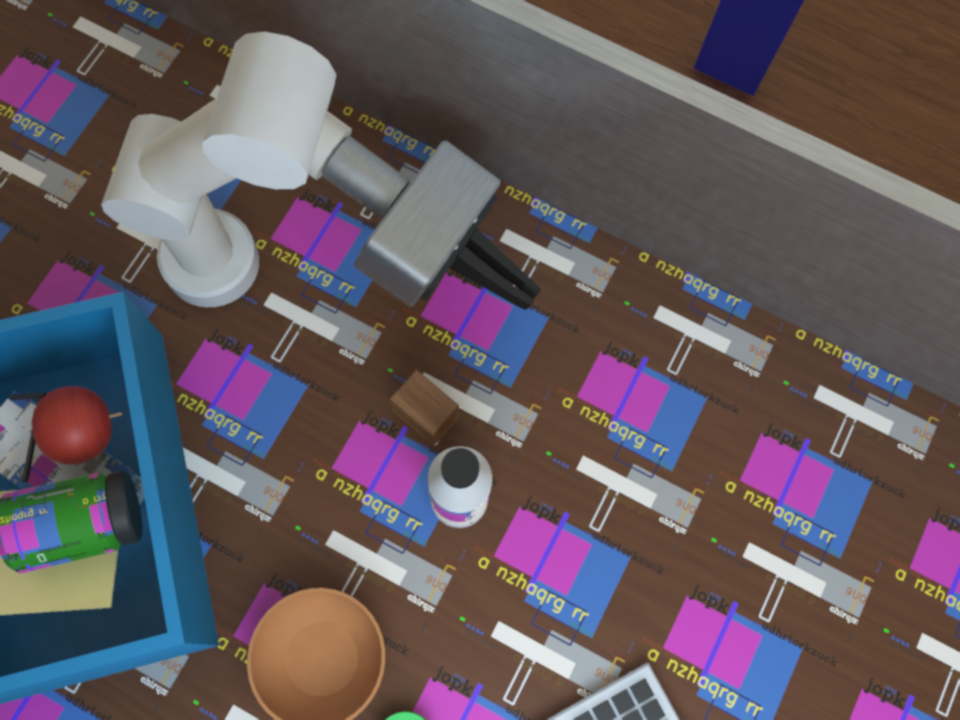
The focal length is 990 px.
Q1. Pixel 178,41 is how far from the bowl located at 316,657?
A1. about 0.655 m

Q2. The hex key located at 32,439 is how far from the jar located at 68,520?
A2. about 0.108 m

Q3. Pixel 337,648 is how far from the block located at 425,407?
A3. about 0.227 m

Q4. Pixel 765,351 is how far from pixel 246,191?
A4. about 0.545 m

